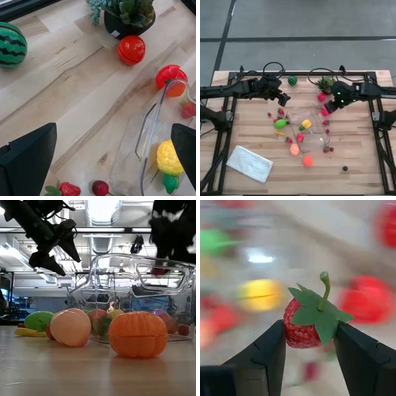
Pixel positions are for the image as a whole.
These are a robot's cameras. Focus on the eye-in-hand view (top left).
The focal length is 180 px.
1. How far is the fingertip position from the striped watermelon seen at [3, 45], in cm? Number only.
20.0
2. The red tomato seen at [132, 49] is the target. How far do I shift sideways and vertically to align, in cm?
4.9 right, then 3.2 up
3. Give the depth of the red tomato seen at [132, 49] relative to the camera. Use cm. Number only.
32.2
